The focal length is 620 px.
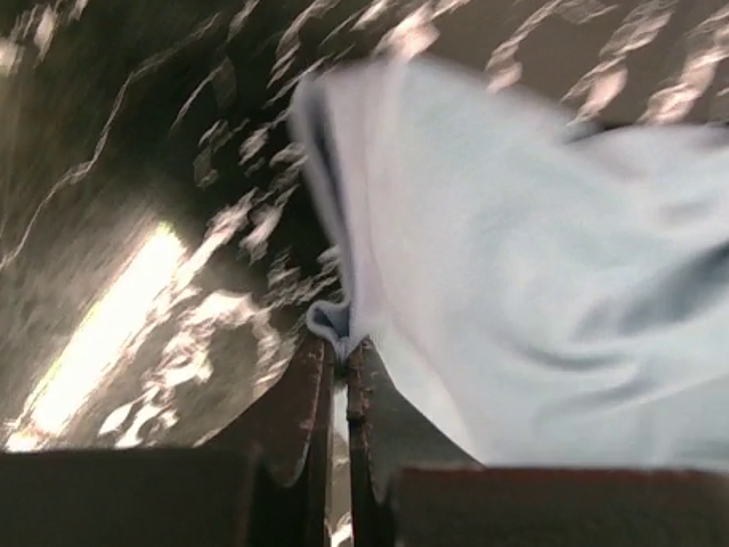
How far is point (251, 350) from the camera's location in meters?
0.292

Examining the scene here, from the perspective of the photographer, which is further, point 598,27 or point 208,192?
point 598,27

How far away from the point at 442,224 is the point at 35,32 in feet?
0.654

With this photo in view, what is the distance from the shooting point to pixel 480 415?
1.219ft

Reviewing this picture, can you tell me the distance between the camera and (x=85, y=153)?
0.238 metres

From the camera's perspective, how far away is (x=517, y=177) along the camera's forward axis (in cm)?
33.2

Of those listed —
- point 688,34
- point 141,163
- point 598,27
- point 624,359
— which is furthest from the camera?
point 624,359

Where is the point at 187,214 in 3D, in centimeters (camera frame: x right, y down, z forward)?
(-7.5, -2.5, 26.2)

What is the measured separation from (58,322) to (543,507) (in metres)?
0.255

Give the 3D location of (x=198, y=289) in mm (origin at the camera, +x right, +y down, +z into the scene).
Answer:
(-73, 7, 273)

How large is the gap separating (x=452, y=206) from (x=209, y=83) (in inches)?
5.36

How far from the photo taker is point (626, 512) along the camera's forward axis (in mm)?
32

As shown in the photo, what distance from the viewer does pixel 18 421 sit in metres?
0.252

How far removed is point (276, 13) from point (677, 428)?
405 millimetres

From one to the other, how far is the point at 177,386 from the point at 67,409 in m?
0.046

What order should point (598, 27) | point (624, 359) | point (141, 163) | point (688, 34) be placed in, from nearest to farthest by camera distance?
point (141, 163), point (598, 27), point (688, 34), point (624, 359)

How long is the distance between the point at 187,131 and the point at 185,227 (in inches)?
1.58

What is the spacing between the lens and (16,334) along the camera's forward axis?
244 mm

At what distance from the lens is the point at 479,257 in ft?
1.110

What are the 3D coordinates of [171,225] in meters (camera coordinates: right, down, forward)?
(-0.081, -0.020, 0.260)

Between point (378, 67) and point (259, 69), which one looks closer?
point (259, 69)

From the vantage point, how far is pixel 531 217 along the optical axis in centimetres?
34.4
